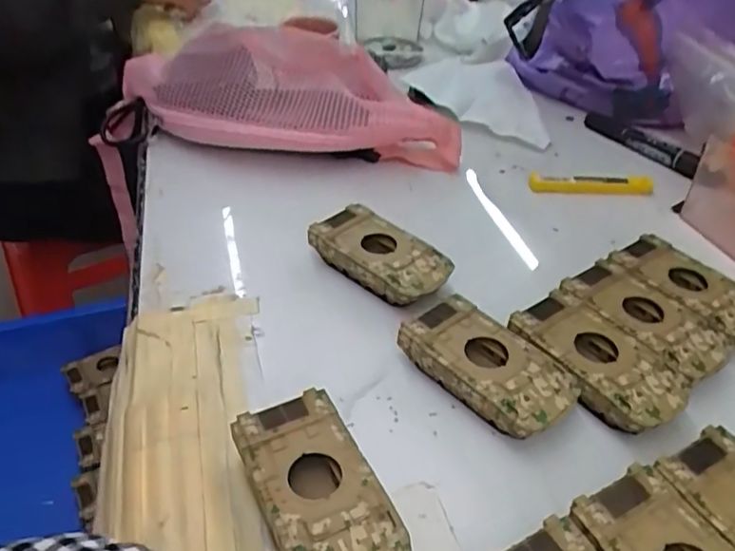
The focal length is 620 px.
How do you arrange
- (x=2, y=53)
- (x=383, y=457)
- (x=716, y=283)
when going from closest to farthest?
1. (x=383, y=457)
2. (x=716, y=283)
3. (x=2, y=53)

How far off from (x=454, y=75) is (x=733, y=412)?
45.8 centimetres

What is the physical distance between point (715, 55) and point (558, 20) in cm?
16.2

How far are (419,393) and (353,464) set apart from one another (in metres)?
0.075

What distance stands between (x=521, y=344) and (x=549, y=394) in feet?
0.114

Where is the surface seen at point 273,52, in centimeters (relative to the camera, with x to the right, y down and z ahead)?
(-8.2, -19.4, 53.8)

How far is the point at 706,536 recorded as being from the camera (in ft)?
0.872

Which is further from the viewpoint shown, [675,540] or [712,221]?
[712,221]

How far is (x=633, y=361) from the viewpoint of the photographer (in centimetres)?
34.2

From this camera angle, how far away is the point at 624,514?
270mm

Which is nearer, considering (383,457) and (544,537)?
(544,537)

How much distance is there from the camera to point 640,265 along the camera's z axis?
1.340 ft

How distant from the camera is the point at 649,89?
1.921ft

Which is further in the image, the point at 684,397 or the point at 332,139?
the point at 332,139

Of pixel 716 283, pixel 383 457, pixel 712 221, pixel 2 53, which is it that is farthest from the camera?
pixel 2 53

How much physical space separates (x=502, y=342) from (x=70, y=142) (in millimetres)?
607

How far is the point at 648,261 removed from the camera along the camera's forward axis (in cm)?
41.2

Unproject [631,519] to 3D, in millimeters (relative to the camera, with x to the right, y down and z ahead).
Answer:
(115, 106, 268)

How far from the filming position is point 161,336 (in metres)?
0.376

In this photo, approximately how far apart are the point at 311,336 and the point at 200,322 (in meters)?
0.071

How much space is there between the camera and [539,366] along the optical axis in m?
0.337

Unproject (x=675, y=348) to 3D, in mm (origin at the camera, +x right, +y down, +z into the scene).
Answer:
(176, 42, 353)

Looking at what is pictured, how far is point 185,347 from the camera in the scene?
1.206 feet
